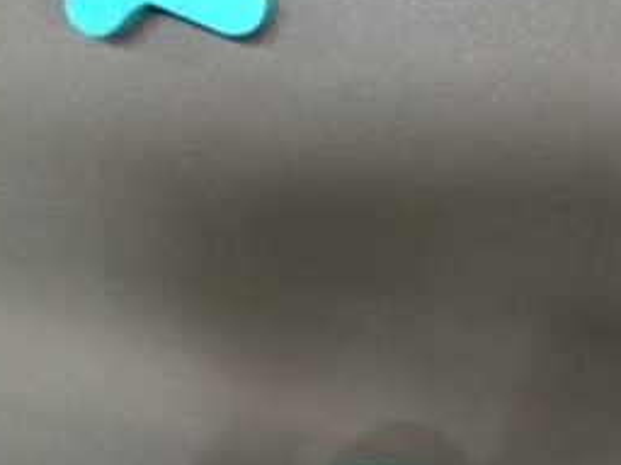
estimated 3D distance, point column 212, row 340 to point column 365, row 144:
1.5 inches
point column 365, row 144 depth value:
5.4 inches
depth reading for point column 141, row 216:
5.6 inches
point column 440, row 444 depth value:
5.9 inches
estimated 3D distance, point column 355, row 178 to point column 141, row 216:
1.3 inches
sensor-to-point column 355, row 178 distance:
5.5 inches
